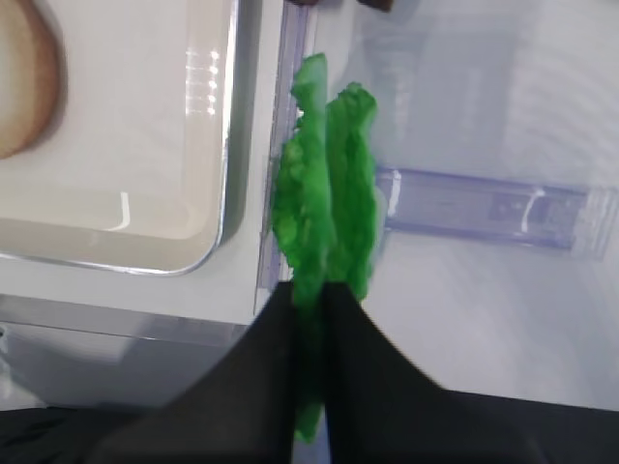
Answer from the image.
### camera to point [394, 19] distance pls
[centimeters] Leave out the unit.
22

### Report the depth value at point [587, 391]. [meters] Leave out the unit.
0.29

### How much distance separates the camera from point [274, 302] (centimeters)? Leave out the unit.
11

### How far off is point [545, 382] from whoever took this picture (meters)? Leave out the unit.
0.28

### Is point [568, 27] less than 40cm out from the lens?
yes

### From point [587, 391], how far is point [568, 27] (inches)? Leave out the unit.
8

